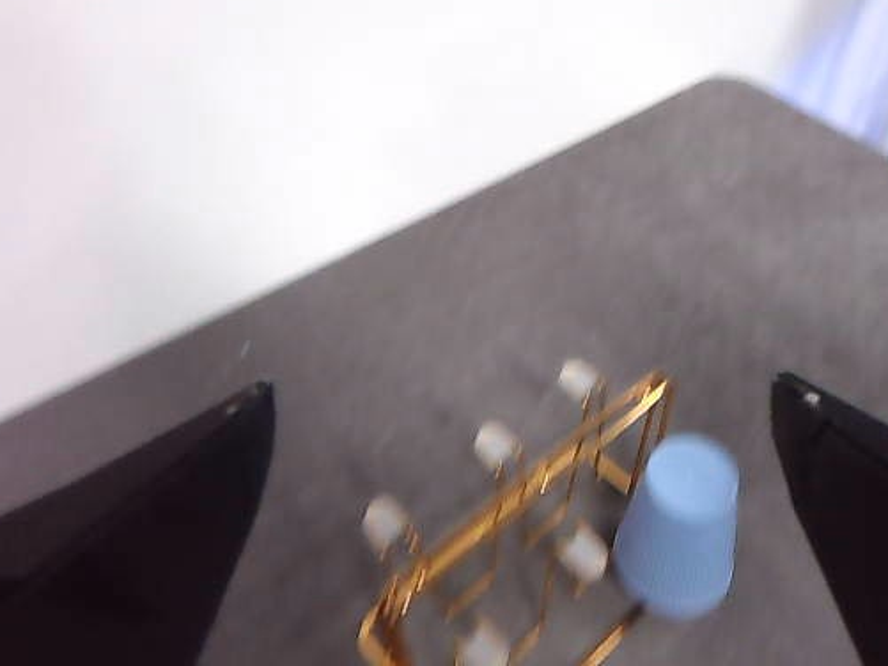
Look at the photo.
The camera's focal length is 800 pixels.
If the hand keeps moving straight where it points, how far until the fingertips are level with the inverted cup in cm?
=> 28.7 cm
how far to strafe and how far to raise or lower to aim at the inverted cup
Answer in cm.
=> Right: 9.4 cm / down: 26.6 cm
